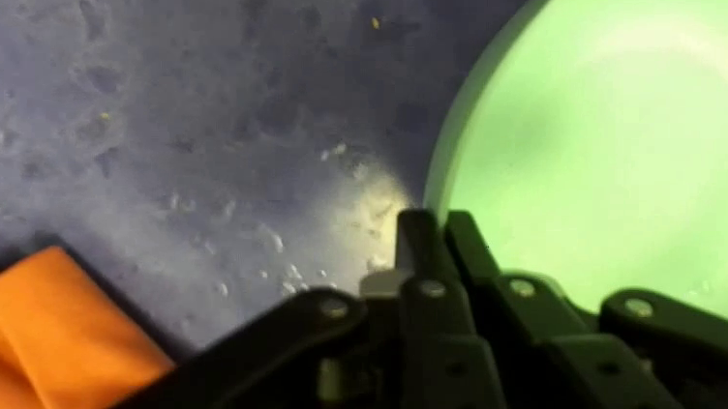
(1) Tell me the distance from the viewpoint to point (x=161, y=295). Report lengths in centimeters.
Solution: 28.8 centimeters
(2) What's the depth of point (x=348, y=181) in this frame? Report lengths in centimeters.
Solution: 27.8 centimeters
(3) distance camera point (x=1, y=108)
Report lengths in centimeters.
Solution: 26.8 centimeters
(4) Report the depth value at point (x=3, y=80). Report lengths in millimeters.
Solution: 265 millimeters
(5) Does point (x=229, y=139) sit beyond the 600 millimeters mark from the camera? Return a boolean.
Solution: false
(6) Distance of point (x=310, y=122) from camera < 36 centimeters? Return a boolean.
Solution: true
